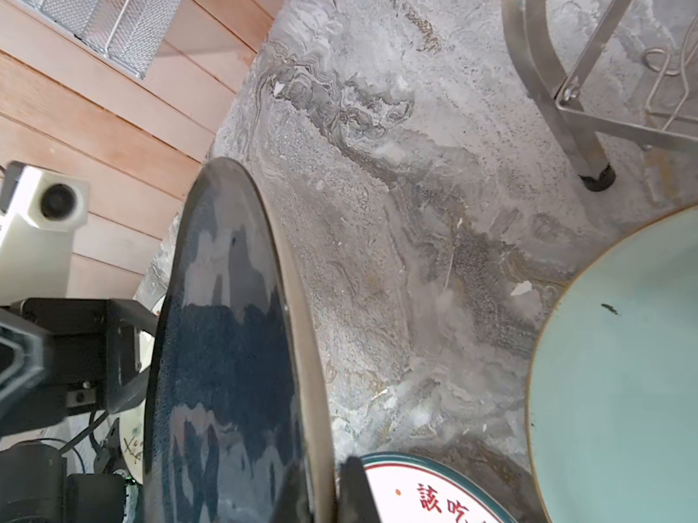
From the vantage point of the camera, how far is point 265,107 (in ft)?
1.79

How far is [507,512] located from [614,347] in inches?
3.67

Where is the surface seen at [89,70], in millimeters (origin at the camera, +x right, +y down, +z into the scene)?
(-353, -243, 563)

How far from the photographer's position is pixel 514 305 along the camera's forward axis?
27.5 centimetres

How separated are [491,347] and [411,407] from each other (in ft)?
0.22

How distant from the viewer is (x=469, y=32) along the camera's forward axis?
0.36m

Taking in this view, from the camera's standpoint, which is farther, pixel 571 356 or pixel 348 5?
pixel 348 5

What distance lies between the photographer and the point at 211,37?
2.077 feet

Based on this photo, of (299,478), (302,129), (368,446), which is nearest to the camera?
(299,478)

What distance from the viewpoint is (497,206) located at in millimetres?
300

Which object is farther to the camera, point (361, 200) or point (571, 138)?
point (361, 200)

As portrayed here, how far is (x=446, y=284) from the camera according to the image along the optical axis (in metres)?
0.31

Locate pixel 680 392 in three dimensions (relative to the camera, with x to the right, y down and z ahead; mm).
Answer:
(148, 54, 210)

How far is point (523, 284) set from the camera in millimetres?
274

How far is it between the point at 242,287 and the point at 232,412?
35mm

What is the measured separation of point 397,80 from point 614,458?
0.32 metres

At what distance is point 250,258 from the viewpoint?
12.4 centimetres

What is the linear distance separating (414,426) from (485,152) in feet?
0.60

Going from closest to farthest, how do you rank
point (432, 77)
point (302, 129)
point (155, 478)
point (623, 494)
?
point (155, 478) < point (623, 494) < point (432, 77) < point (302, 129)

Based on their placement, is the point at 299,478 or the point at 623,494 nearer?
the point at 299,478

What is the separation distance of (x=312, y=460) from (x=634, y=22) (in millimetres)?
316

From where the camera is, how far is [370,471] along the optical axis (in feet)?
0.93

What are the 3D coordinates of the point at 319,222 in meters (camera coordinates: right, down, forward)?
(-0.030, -0.036, 0.414)
